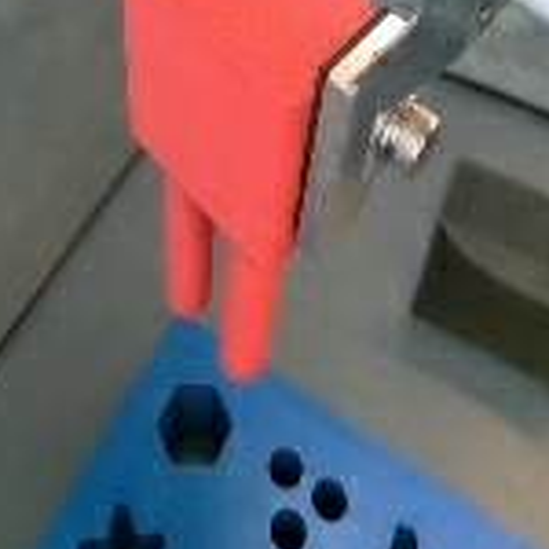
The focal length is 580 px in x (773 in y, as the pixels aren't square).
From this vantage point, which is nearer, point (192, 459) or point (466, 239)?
point (192, 459)

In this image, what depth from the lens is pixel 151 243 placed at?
45.6 cm

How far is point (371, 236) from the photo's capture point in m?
0.48

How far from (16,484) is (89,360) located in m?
0.08

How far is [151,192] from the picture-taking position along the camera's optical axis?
48.4 cm

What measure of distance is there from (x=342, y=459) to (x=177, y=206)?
0.19 meters

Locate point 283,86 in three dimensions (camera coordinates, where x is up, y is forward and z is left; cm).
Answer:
(2.8, 11.4, -0.2)

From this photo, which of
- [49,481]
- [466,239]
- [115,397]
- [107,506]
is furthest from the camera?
[466,239]

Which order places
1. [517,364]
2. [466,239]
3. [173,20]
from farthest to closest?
[466,239] > [517,364] > [173,20]

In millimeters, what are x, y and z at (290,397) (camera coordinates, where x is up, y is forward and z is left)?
(-54, 345, -9)

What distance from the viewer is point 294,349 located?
421 millimetres

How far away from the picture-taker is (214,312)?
43.0cm

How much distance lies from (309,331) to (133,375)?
0.426 ft

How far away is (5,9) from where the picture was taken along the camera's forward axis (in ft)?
1.35

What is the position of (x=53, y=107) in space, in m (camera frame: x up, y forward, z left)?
(0.100, 0.436, 0.176)

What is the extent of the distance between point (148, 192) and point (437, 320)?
0.800 feet

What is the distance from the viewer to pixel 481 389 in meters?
0.42

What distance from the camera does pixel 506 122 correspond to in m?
0.56

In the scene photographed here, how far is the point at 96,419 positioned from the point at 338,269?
0.663 feet

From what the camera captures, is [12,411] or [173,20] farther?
[12,411]

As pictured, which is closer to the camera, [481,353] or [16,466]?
[16,466]

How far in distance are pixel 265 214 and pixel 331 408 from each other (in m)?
0.28

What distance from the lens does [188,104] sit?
130 millimetres
